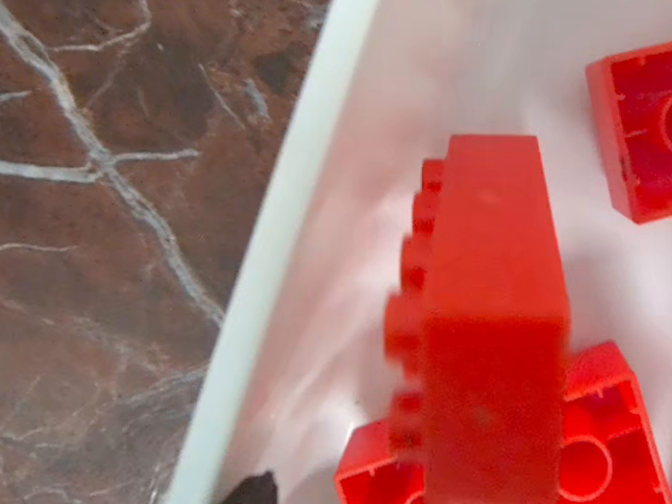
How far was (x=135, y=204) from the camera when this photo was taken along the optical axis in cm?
16.5

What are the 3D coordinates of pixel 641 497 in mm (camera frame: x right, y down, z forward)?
(63, 48, 125)

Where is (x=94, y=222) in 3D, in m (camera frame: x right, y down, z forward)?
(-0.054, -0.008, 0.168)

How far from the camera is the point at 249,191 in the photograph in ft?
0.52

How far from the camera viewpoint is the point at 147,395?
0.17 meters

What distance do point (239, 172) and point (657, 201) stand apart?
0.10 meters

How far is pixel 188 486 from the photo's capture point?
0.319 ft

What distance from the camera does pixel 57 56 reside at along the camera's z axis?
0.533ft

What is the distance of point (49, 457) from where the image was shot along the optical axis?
0.18 metres

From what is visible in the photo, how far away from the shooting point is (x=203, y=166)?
0.16m

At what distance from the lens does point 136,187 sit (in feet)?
0.54

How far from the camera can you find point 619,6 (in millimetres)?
127

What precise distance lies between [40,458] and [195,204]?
0.07m

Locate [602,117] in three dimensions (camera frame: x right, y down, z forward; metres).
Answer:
(0.055, -0.025, 0.119)

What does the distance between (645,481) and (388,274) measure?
6.8cm

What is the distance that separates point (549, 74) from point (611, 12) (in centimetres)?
1.9

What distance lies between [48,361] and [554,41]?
0.14 meters

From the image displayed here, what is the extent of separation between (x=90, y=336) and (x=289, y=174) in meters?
0.10
